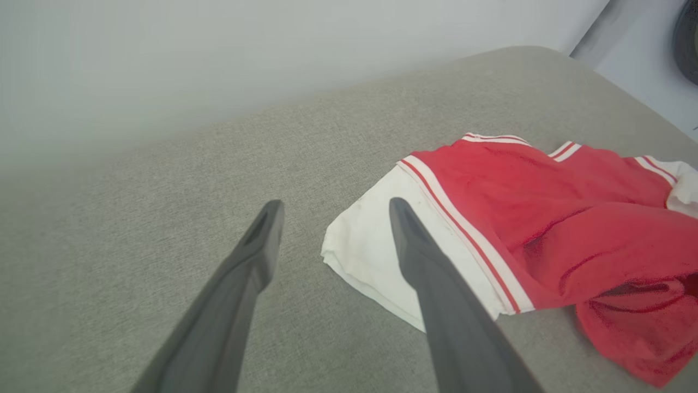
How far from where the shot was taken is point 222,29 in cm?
38.1

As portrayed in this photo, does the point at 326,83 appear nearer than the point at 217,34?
No

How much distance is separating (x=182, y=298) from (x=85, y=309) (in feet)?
0.23

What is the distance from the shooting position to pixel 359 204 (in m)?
0.24

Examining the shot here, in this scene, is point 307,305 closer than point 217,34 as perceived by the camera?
Yes

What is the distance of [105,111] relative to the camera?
38.7 cm

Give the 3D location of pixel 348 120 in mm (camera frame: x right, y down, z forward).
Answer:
(3, -81, 319)

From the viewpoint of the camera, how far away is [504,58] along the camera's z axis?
0.45 meters

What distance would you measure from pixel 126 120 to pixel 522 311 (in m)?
0.56

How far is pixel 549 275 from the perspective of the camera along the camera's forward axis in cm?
18.5

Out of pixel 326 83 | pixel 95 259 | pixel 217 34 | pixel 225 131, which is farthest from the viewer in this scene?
pixel 326 83

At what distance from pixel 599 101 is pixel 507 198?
32.5 cm

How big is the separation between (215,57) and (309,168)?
0.28 m

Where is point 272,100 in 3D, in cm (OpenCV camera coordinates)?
(-14.0, -16.7, 50.7)

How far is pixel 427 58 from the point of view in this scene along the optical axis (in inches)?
24.02

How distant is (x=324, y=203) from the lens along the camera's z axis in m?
0.24

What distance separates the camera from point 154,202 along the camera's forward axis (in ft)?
0.78

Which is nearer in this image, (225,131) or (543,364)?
(543,364)

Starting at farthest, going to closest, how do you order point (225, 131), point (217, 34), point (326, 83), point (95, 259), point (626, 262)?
point (326, 83) → point (217, 34) → point (225, 131) → point (95, 259) → point (626, 262)

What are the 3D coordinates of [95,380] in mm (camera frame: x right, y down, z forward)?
(-159, 123, 158)

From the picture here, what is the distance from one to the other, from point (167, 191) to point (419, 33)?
54.0cm

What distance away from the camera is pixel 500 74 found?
1.327 ft

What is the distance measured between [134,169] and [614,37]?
55.55 inches
